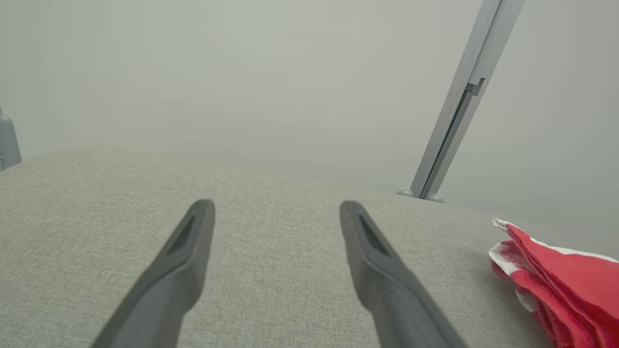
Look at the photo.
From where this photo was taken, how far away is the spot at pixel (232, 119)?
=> 71.5 cm
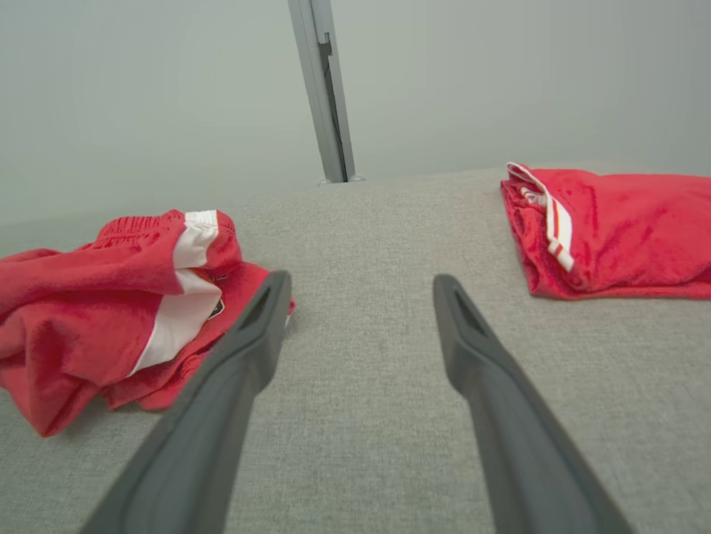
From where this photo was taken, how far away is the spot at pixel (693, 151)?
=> 63.0 cm
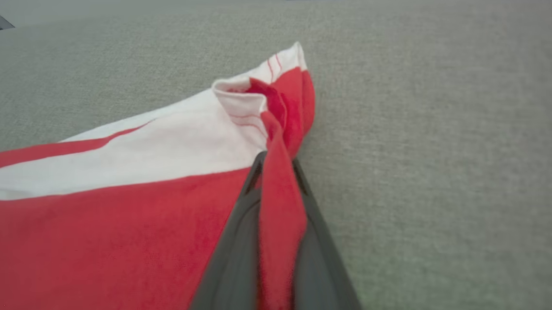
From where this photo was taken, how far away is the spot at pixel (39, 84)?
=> 19.6 cm
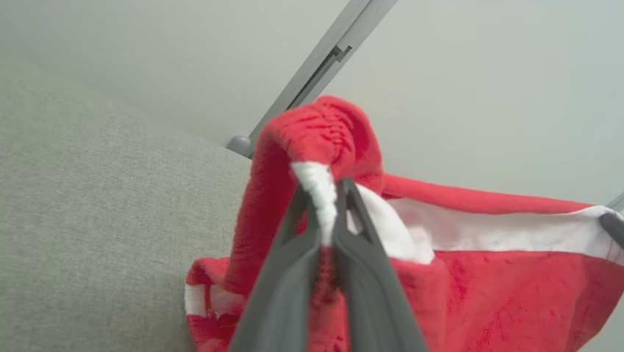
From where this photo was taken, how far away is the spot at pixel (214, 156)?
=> 39.4 cm
